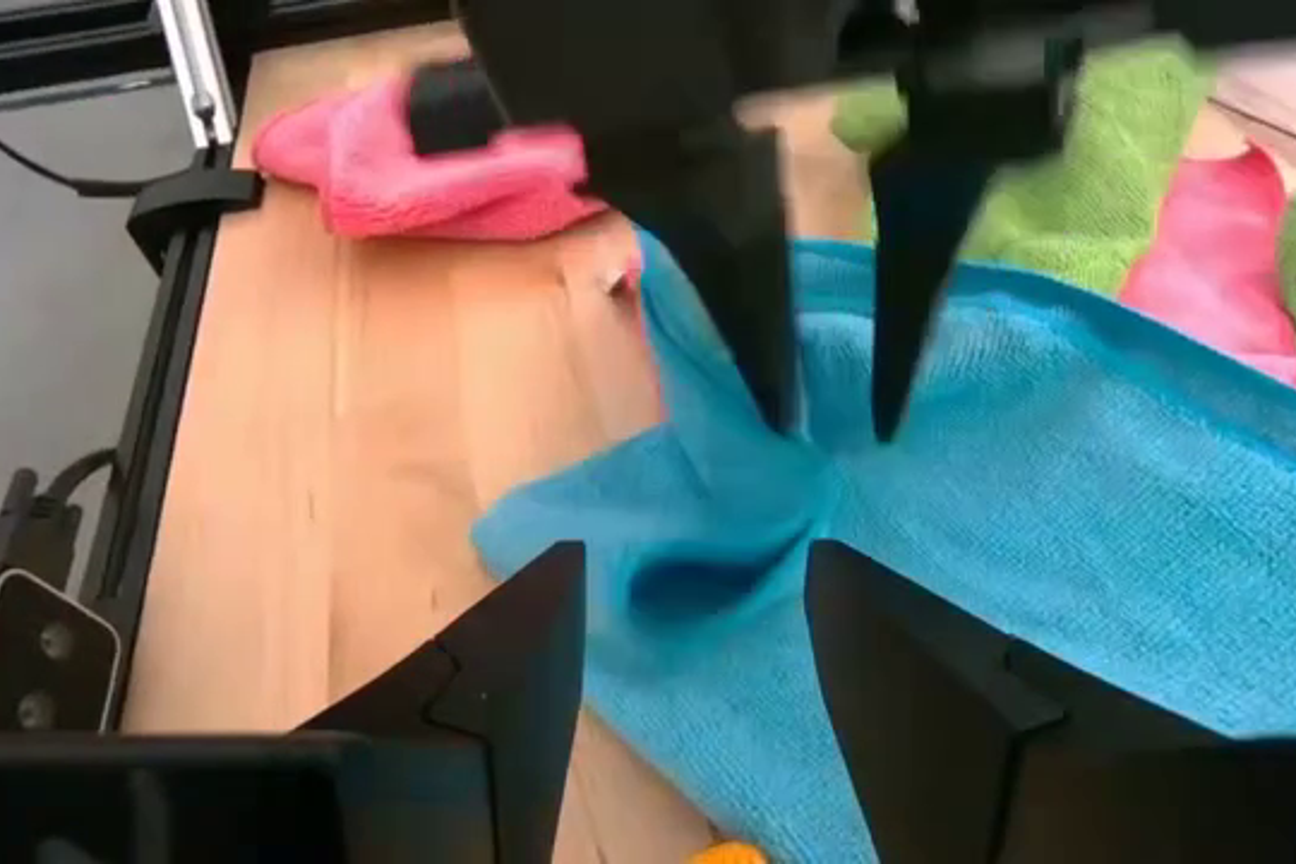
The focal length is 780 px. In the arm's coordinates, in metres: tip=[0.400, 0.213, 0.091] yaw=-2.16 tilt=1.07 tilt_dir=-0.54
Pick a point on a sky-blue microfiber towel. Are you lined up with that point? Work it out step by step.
Sky-blue microfiber towel: pixel (1122, 481)
Where the gripper would land if lowered vertically: (717, 778)
Gap right in the picture ≈ 0.110 m
Gap up in the picture ≈ 0.066 m
Picture right, in the arm's axes = (cos(yaw), sin(yaw)) = (cos(-2.16), sin(-2.16)) = (-0.556, -0.831)
Picture up, in the arm's axes = (-sin(yaw), cos(yaw)) = (0.831, -0.556)
Move = gap right × picture right + gap up × picture up = 0.110 × (-0.556, -0.831) + 0.066 × (0.831, -0.556) = (-0.006, -0.128) m
New position = tip + move = (0.400, 0.213) + (-0.006, -0.128) = (0.394, 0.085) m
Distance to move = √((-0.006)² + (-0.128)²) = 0.128 m
Lined up (within 0.02 m)? 0.128 ≥ 0.02, so no
